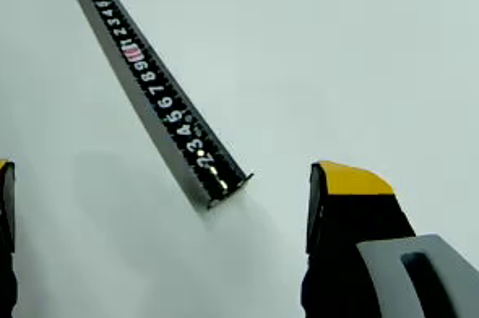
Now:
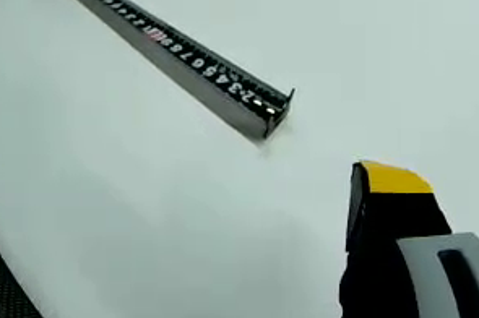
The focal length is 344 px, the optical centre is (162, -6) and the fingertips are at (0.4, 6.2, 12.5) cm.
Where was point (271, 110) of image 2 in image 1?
[225, 184]
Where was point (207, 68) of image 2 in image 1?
[172, 112]
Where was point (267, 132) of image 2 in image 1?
[212, 205]
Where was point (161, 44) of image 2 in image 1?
[133, 67]
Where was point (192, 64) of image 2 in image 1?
[158, 101]
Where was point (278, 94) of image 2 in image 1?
[237, 169]
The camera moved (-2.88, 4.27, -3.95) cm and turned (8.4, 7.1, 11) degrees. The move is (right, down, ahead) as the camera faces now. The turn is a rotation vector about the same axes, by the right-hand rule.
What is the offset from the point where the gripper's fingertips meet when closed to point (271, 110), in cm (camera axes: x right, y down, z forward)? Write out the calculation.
Match in image 1: (225, 184)
Lens distortion: too large to triangulate
Depth by eye ≈ 17.4 cm
Right of the camera ≈ 6.0 cm
Down from the camera ≈ 6.3 cm
From the fingertips = (right, down, depth) − fingertips = (6.0, 6.3, 17.4) − (0.4, 6.2, 12.5) = (5.6, 0.1, 4.9) cm
Between the fingers? no
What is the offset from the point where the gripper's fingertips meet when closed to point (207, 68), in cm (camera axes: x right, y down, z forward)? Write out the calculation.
Match in image 1: (172, 112)
Lens distortion: small
Without the rotation = (172, 112) rotated by (-8.4, -7.1, -11) degrees = (158, 171)
Shift in y = 171 − 68 = 103 px
Pixels from centre = 171 − (-6) = 177 px
Depth = (focal length × move down − pixels from centre × move ahead) / shift = (344 × 4.27 − 177 × (-3.95)) / 103 = (1468.88 − (-699.15)) / 103 = 2168.03 / 103 = 21.0 cm
Right of the camera ≈ 2.8 cm
Down from the camera ≈ 4.7 cm
From the fingertips = (right, down, depth) − fingertips = (2.8, 4.7, 21.0) − (0.4, 6.2, 12.5) = (2.4, -1.5, 8.5) cm
Between the fingers? no
